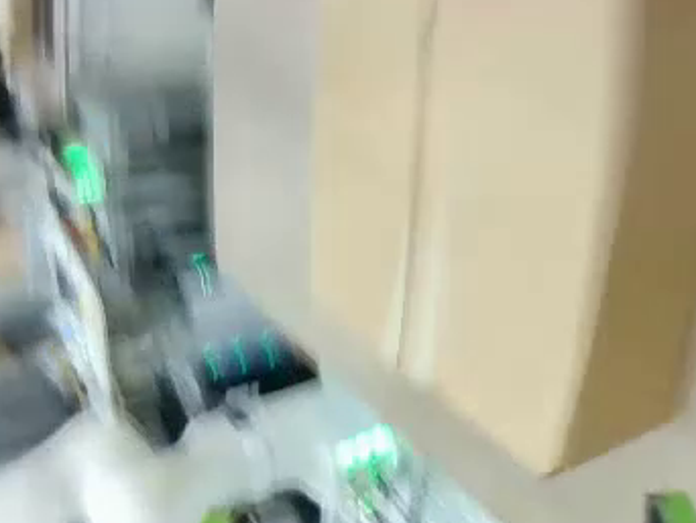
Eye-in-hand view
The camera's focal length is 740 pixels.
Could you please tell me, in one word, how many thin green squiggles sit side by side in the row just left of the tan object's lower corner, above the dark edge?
Three
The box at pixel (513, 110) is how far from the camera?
Close to 320 millimeters.
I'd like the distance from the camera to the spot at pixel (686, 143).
About 309 millimeters.
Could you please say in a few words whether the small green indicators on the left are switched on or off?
Switched on
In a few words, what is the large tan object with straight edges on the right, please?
A cardboard box
